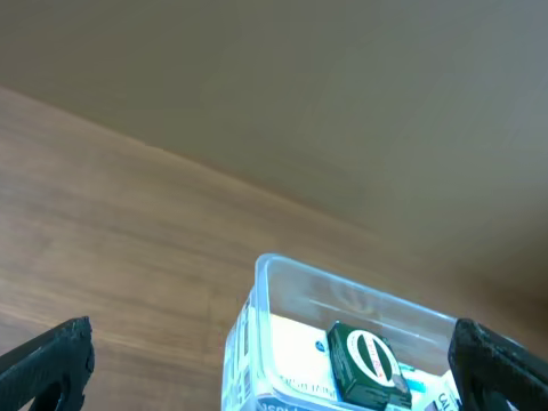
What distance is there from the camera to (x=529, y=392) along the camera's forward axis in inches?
2.62

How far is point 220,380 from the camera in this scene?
0.313 m

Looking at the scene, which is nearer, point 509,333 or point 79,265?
point 79,265

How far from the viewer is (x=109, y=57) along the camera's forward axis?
0.535 meters

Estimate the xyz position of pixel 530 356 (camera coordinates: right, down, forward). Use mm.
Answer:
(50, 29, 71)

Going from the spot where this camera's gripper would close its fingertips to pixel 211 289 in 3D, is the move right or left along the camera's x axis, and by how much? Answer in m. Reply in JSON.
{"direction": "left", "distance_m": 0.066}

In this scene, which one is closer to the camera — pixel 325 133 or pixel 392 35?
pixel 392 35

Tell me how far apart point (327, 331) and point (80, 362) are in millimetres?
298

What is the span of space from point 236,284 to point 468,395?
13.79 inches

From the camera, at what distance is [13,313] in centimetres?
27.9

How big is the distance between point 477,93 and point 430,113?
3.12 inches

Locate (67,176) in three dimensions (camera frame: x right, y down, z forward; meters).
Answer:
(-0.248, -0.035, 0.443)

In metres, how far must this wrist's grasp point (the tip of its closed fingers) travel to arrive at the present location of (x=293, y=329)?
0.256

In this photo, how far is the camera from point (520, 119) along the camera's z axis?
63.0cm

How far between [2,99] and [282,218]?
1.447 feet

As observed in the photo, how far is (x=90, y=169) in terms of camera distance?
1.562ft

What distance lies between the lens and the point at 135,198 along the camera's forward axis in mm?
471

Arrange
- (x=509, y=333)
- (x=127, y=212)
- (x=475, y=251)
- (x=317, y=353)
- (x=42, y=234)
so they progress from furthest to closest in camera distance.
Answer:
(x=475, y=251) > (x=509, y=333) > (x=127, y=212) > (x=42, y=234) > (x=317, y=353)

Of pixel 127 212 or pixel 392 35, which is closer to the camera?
pixel 127 212

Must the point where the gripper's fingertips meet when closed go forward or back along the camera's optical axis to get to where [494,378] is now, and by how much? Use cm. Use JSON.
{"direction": "back", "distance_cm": 1.9}

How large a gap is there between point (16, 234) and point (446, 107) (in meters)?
0.620

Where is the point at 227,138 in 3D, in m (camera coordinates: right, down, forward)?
(-0.076, -0.110, 0.614)

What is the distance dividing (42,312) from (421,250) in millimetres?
686

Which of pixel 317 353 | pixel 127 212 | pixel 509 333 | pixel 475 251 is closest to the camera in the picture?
pixel 317 353

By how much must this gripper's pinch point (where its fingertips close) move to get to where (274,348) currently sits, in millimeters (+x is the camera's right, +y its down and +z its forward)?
(1, 85, 212)

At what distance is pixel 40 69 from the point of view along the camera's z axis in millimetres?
537

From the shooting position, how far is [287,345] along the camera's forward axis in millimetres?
317
